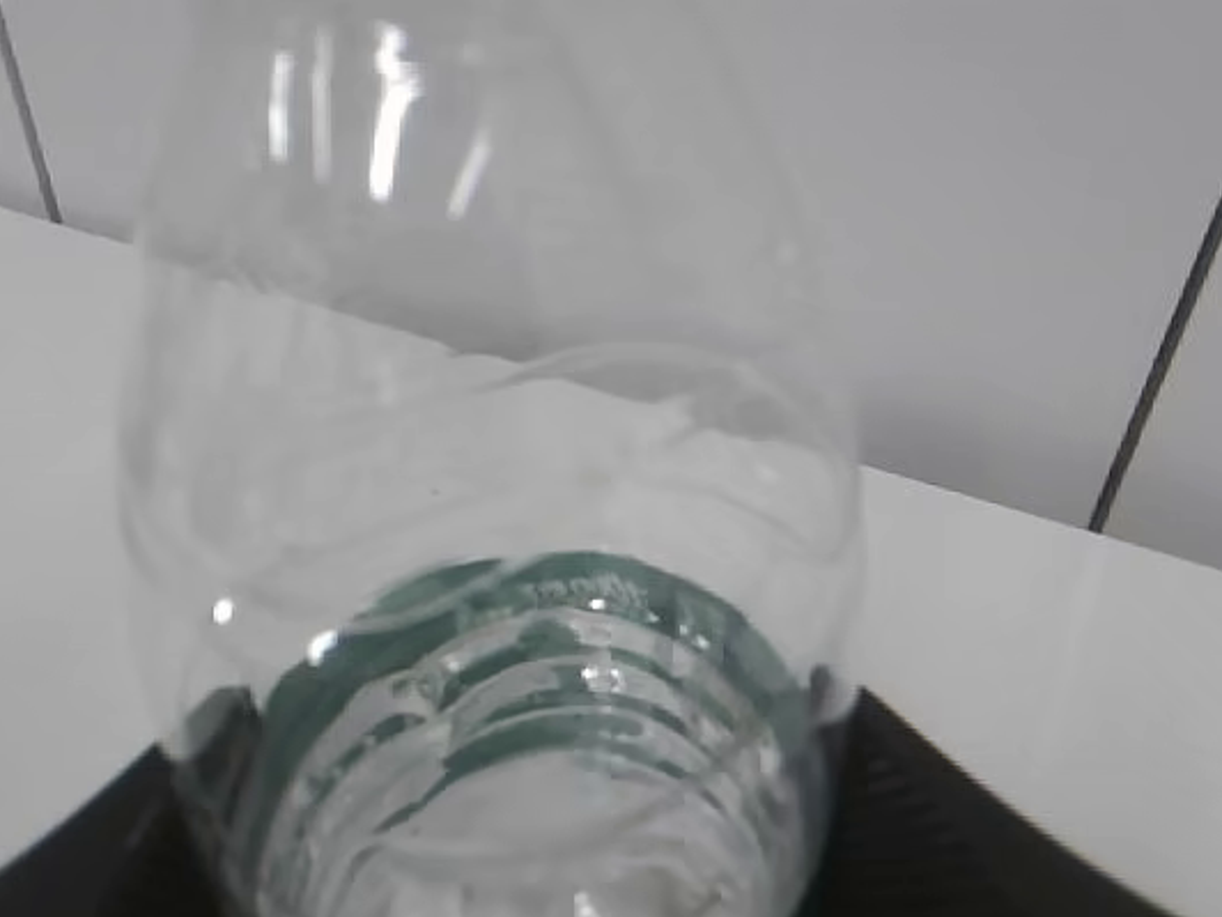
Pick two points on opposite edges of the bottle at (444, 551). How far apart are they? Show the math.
True size: about 19.8 cm
Endpoints: (129, 551), (857, 551)
Apparent size = 857 - 129 = 728 px
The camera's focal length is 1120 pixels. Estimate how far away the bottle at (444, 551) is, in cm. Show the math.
Depth = focal length * true size / apparent size = 1120 * 19.8 / 728 = 30.5 cm
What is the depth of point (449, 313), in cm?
37.6
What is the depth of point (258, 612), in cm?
28.4
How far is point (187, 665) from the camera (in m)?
0.276
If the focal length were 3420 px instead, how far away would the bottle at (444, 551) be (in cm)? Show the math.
Depth = focal length * true size / apparent size = 3420 * 19.8 / 728 = 93.0 cm
